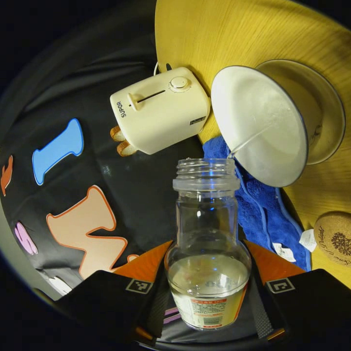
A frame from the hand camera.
[request] Find the depth of the surface at 340,199. Report lengths in cm. Digits only.
[reply] 9.1
[request] How far is the surface at 156,212 located from the surface at 294,278, in cm? Digits only.
[reply] 40.9
[request] Distance of the surface at 294,278 from the lens, in cm? Digits only.
[reply] 4.9
[request] Camera distance of the surface at 231,78, in cm? Digits only.
[reply] 8.3
[request] For the log: distance between the surface at 340,199 and the surface at 231,78, in cm? Digits only.
[reply] 17.0
[request] Quick one: depth of the surface at 156,212, in cm? Digits only.
[reply] 43.7
[request] Compute the depth difference, the surface at 93,158 minus the surface at 278,210. Report lengths in cm. Digits only.
[reply] 26.3
